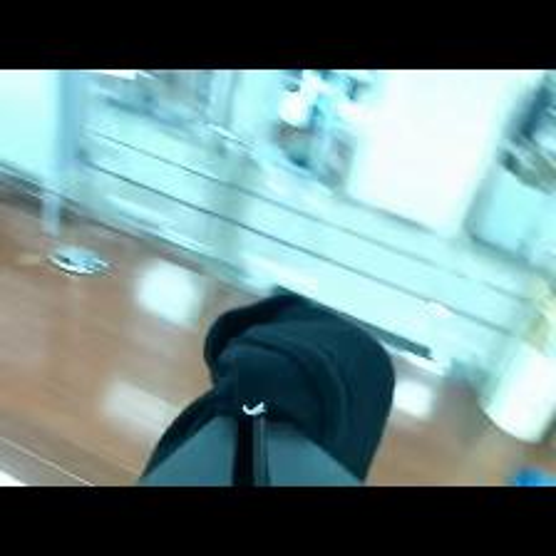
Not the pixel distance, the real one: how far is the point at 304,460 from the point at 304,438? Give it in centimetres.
1.6 centimetres

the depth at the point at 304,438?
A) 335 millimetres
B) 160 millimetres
B)

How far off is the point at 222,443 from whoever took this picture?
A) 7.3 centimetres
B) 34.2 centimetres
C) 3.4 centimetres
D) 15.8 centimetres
D)

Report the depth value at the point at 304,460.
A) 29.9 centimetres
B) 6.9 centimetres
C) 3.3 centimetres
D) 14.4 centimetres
D)

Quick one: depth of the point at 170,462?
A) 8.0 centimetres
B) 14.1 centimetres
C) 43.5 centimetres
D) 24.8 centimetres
B)

